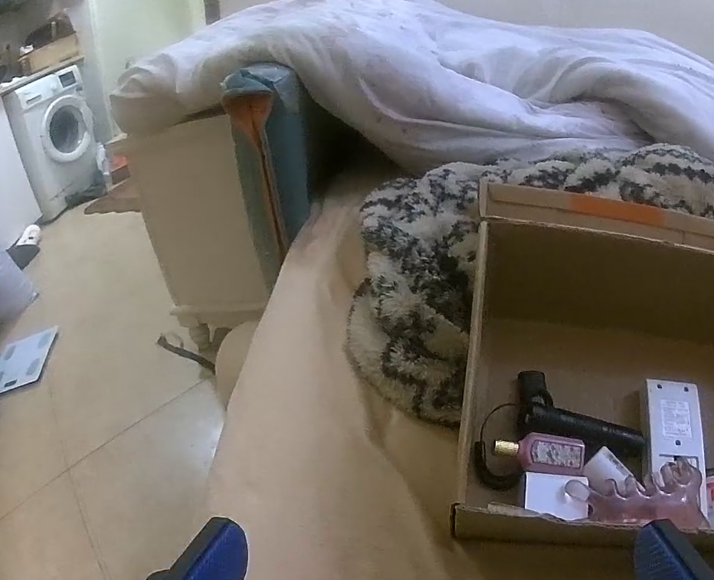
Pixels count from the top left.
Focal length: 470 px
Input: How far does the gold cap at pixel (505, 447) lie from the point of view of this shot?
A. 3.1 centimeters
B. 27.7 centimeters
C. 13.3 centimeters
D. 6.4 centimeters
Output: B.
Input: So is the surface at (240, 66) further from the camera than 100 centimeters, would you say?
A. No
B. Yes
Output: A.
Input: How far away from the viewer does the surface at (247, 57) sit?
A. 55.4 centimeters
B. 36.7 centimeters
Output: A.
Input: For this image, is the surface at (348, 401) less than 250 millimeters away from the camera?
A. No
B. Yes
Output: A.
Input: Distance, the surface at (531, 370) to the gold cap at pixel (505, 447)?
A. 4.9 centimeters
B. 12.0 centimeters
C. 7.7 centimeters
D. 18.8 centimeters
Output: C.
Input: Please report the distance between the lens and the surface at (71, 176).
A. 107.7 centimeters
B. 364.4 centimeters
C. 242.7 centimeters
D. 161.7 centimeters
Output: C.
